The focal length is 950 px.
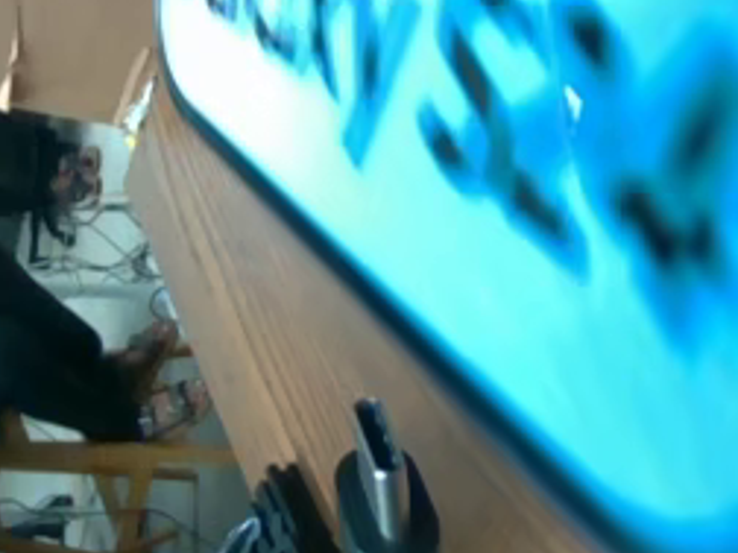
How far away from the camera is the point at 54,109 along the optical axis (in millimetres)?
855

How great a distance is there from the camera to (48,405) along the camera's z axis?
2.134 m

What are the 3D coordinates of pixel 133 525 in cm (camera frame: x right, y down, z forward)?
(-66.2, 70.8, 269.6)

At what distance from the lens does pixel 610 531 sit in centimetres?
37.2

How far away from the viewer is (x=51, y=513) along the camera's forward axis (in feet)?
8.926

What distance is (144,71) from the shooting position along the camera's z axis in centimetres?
87.0

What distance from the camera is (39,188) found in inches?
138.01

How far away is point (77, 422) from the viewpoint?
2.249 m

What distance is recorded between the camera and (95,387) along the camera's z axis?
7.377ft

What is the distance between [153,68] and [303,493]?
453 mm

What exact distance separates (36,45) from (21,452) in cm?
152.1

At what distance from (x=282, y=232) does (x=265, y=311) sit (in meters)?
0.056

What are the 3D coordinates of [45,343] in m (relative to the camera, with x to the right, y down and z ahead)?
(-0.711, 0.153, 2.146)

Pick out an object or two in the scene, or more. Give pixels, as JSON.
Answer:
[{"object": "phone", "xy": [672, 168]}]
